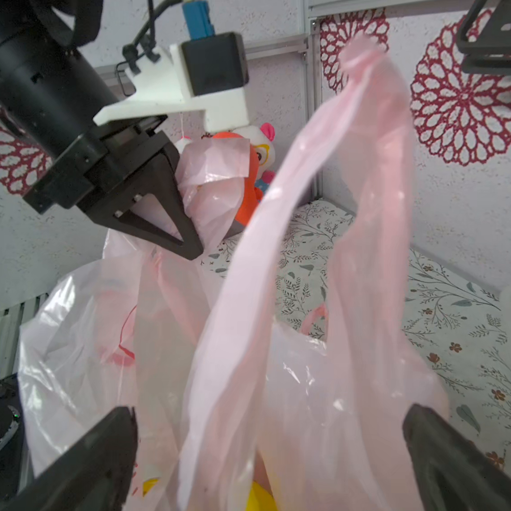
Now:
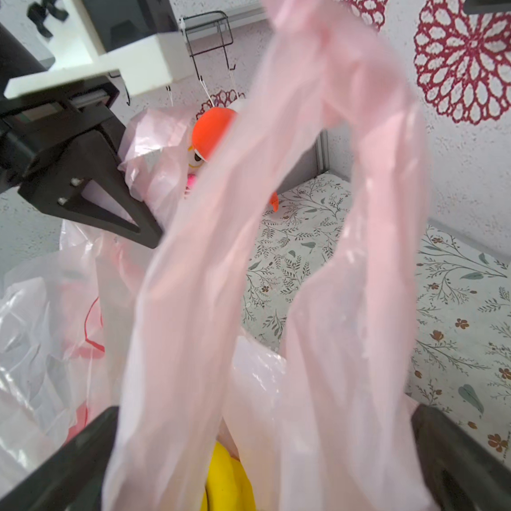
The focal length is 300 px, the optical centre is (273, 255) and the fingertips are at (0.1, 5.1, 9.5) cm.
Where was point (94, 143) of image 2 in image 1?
[162, 165]
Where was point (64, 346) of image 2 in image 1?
[100, 351]
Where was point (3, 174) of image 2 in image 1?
[89, 189]
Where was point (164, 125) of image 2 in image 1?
[231, 157]
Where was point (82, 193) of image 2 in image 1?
[132, 207]
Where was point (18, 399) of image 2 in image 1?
[62, 397]
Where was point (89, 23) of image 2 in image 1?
[186, 72]
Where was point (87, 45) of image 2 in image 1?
[182, 89]
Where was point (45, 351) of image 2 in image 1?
[87, 353]
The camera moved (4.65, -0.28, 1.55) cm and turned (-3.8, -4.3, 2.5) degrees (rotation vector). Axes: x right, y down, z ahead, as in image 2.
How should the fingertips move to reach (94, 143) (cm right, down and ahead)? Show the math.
Same point in image 1: (162, 165)
Lens distortion: small
Corrected for the turn = (162, 165) rotated by (3.8, 4.3, -2.5) degrees = (181, 150)
Parallax in x = 181 − 94 = 87 px
Pixels from centre = 181 − 273 = -92 px
Depth = (focal length × move right − pixels from centre × move ahead) ÷ parallax = (300 × 4.65 − (-92) × 1.55) ÷ 87 = (1395 − (-142.6)) ÷ 87 = 1537.6 ÷ 87 = 17.7 cm
Right of the camera ≈ -10.5 cm
Down from the camera ≈ -6.1 cm
From the fingertips = (right, down, depth) − fingertips = (-10.5, -6.1, 17.7) − (0.1, 5.1, 9.5) = (-10.6, -11.2, 8.2) cm
Would the fingertips close on that exact spot? no
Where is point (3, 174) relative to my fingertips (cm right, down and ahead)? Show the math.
Same point in image 1: (89, 189)
Lens distortion: small
Corrected for the turn = (89, 189) rotated by (3.8, 4.3, -2.5) degrees = (113, 179)
Parallax in x = 113 − 3 = 110 px
Pixels from centre = 113 − 273 = -160 px
Depth = (focal length × move right − pixels from centre × move ahead) ÷ parallax = (300 × 4.65 − (-160) × 1.55) ÷ 110 = (1395 − (-248)) ÷ 110 = 1643 ÷ 110 = 14.9 cm
Right of the camera ≈ -13.4 cm
Down from the camera ≈ -3.8 cm
From the fingertips = (right, down, depth) − fingertips = (-13.4, -3.8, 14.9) − (0.1, 5.1, 9.5) = (-13.5, -8.9, 5.4) cm
Would the fingertips close on that exact spot? no
